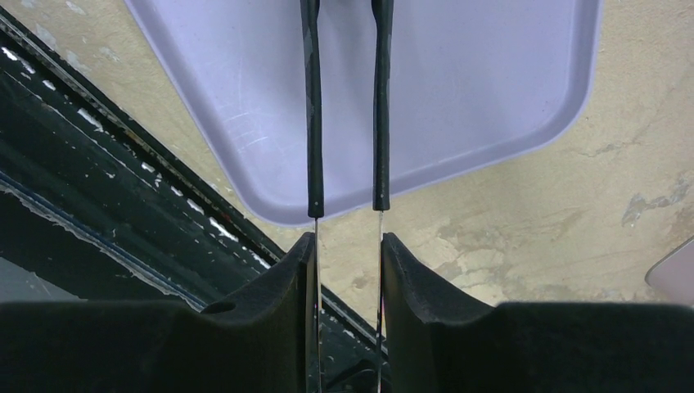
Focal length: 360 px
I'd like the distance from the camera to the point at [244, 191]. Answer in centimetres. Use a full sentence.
The depth of the point at [244, 191] is 21.6 centimetres.

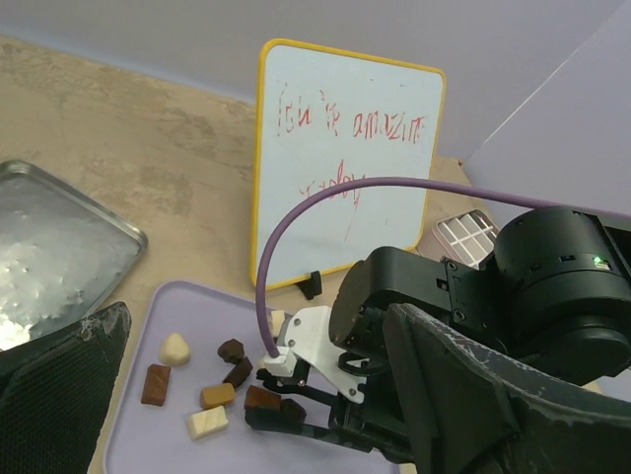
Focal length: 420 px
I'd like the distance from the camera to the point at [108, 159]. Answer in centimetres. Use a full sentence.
The depth of the point at [108, 159] is 53.7 centimetres.

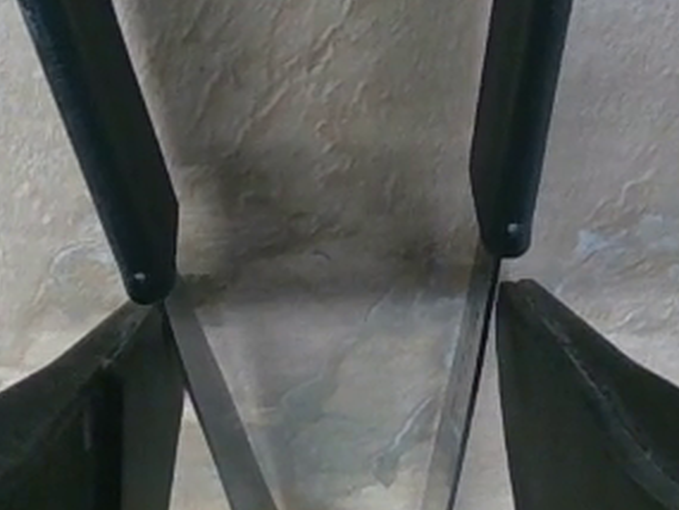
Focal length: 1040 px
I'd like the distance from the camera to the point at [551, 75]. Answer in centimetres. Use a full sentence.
The depth of the point at [551, 75] is 12.8 centimetres.

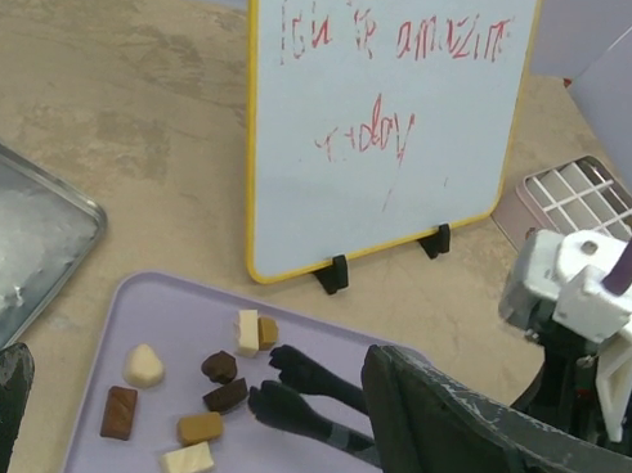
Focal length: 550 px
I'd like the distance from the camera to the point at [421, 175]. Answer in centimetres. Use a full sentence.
The depth of the point at [421, 175] is 56.5 centimetres.

